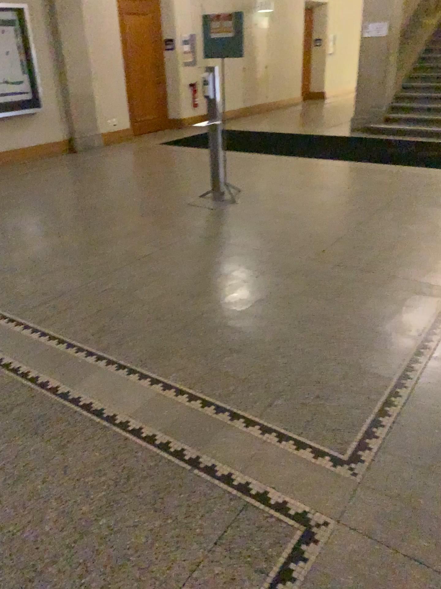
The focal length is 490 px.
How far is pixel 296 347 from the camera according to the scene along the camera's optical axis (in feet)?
8.79

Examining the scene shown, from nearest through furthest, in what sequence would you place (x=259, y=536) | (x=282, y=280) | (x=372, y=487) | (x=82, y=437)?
(x=259, y=536) < (x=372, y=487) < (x=82, y=437) < (x=282, y=280)

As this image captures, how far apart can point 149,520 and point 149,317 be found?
149 cm

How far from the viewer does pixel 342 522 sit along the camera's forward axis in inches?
65.6

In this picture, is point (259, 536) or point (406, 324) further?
point (406, 324)

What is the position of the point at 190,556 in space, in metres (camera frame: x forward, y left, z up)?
(1.58, 0.09, -0.87)

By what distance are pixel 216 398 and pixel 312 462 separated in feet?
1.88

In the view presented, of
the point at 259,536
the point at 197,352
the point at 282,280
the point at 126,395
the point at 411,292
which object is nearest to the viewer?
the point at 259,536

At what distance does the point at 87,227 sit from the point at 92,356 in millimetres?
2290

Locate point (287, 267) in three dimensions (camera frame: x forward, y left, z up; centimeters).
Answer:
(368, -51, 16)

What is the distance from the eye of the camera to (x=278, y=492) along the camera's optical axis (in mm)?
1792

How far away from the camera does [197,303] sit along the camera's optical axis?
3188 millimetres

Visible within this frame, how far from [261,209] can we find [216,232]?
2.55ft

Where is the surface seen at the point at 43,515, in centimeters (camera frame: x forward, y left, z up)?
(174, 63, -81)

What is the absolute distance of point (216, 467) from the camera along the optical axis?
1.92 meters

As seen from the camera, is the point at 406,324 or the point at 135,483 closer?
the point at 135,483

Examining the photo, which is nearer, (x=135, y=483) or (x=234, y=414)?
(x=135, y=483)

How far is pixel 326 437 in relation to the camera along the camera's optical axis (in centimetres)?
204

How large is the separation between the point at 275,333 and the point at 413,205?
2.90 meters

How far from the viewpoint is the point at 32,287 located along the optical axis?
3518 mm

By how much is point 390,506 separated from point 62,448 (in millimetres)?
1302

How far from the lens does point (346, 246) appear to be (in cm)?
402

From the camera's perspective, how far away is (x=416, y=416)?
214 cm
